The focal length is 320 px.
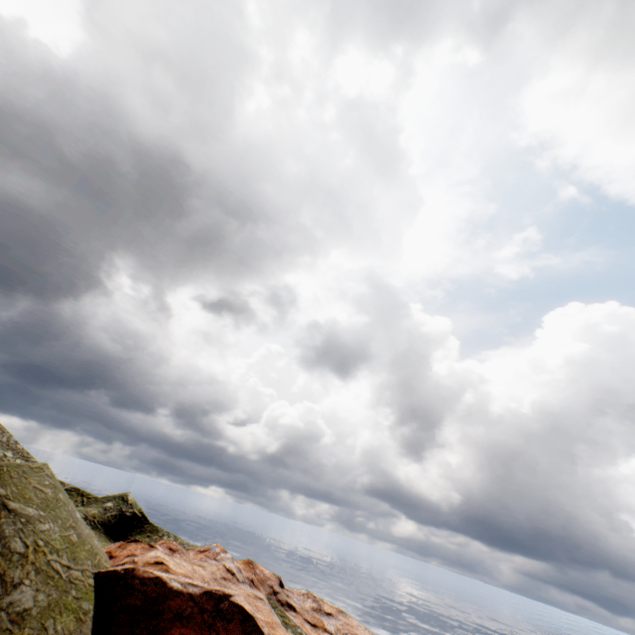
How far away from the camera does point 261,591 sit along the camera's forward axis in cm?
3422

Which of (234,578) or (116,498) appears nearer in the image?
(234,578)

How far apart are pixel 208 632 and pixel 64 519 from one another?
12723 millimetres

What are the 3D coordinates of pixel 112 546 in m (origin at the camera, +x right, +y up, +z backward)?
(-17.78, -19.84, -27.55)

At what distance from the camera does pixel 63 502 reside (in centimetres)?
2373

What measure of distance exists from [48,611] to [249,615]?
11.9 meters

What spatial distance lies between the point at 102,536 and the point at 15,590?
21.3 metres

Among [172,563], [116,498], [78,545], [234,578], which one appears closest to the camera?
[78,545]

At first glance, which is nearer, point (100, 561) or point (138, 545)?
point (100, 561)

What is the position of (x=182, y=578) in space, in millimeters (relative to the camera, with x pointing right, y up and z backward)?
(-9984, -19274, -23406)

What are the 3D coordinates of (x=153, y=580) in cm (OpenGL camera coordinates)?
(-1141, -1830, -2206)

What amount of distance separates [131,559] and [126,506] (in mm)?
20004

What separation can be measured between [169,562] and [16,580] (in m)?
10.9

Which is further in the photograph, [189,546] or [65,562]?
[189,546]

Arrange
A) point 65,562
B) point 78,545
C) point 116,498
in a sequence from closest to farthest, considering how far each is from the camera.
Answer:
point 65,562 < point 78,545 < point 116,498

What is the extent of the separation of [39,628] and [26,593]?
186 centimetres

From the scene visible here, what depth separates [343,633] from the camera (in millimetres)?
37938

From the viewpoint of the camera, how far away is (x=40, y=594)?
1759 cm

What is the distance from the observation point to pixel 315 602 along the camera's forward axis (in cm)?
4019

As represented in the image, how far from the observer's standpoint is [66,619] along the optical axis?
18.0 metres

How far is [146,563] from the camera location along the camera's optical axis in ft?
79.0

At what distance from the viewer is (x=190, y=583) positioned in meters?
23.0

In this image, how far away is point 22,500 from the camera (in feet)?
69.4
